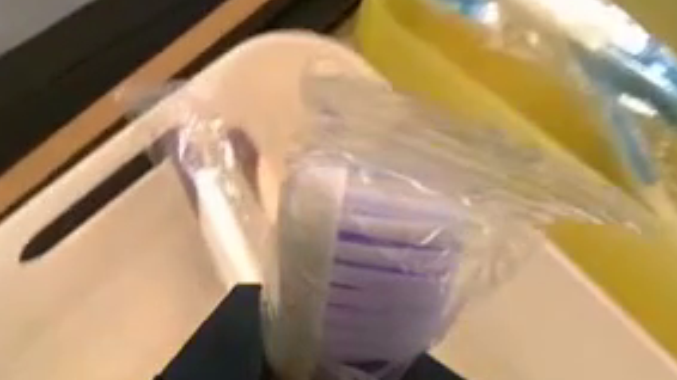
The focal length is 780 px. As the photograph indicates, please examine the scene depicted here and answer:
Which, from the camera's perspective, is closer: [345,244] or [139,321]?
[345,244]

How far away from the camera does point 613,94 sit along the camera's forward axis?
0.264 m

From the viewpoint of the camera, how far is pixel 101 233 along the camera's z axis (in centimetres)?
21.0

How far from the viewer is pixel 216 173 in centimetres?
19.5

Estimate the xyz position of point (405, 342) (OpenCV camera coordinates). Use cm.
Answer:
(0.6, 1.5, 7.9)

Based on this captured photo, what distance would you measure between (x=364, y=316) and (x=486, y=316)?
17.1cm

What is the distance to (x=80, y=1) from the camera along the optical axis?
1.231 meters

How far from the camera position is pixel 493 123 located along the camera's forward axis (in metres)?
0.236

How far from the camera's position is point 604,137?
27.1 cm

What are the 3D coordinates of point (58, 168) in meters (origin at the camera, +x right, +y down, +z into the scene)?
(-0.092, -0.007, 0.244)

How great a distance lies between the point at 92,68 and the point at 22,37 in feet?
1.976

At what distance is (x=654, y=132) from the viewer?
276 millimetres

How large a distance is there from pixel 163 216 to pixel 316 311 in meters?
0.162

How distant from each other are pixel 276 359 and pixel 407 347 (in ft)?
0.046

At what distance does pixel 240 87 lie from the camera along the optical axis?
20.6cm

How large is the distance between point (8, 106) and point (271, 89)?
1.656ft

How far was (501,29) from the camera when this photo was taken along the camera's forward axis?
0.249 metres

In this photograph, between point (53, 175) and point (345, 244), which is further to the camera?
point (53, 175)

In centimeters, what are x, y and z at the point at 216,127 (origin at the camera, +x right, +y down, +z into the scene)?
(-3.3, -1.6, 20.3)

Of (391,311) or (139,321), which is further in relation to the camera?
(139,321)

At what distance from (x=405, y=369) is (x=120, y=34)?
2.196 feet
